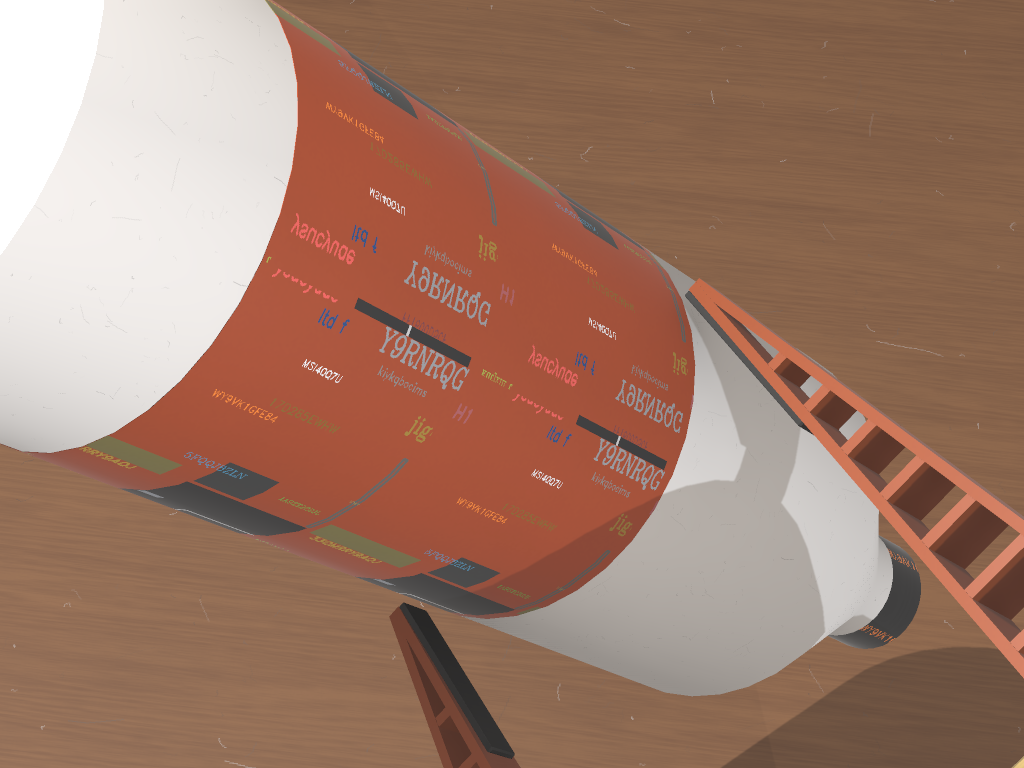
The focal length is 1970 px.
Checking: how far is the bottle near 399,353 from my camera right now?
0.329 meters
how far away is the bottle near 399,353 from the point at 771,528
0.119 meters
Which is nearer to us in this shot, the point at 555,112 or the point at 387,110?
The point at 387,110
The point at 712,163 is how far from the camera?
0.775 meters
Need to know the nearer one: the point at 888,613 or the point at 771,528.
The point at 771,528
